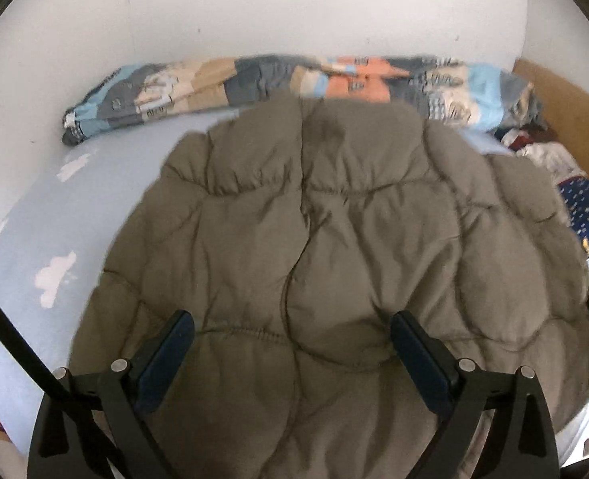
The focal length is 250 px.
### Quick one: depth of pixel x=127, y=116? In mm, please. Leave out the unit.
525

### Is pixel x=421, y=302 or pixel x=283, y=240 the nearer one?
pixel x=421, y=302

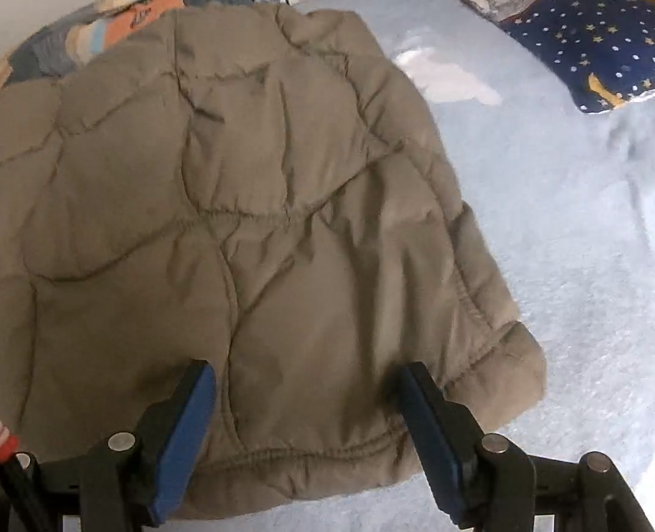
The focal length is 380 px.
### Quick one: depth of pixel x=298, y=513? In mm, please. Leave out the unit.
155

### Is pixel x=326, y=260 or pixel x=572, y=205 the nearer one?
pixel x=326, y=260

